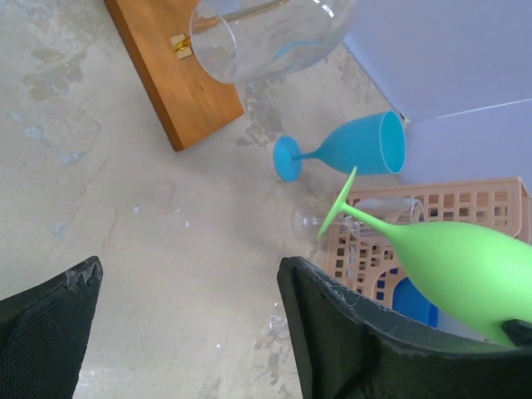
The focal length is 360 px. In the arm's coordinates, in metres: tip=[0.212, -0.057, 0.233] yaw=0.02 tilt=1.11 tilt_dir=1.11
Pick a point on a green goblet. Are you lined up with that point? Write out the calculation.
Green goblet: at (487, 278)
Going straight down, the gripper lands at: (29, 247)
Error right in the picture: about 0.226 m
Error up in the picture: about -0.020 m
Picture right, in the arm's axes = (cos(yaw), sin(yaw)) = (cos(0.02), sin(0.02)) = (1.000, 0.020)
Picture up, in the arm's axes = (-sin(yaw), cos(yaw)) = (-0.020, 1.000)
Move = error right * picture right + error up * picture up = 0.226 * (1.000, 0.020) + (-0.020) * (-0.020, 1.000) = (0.226, -0.015) m
Target = tip + move = (0.212, -0.057) + (0.226, -0.015) = (0.438, -0.072) m
Length of the move = sqrt(0.226^2 + (-0.015)^2) = 0.226 m
Lined up (within 0.02 m)? 0.226 >= 0.02, so no
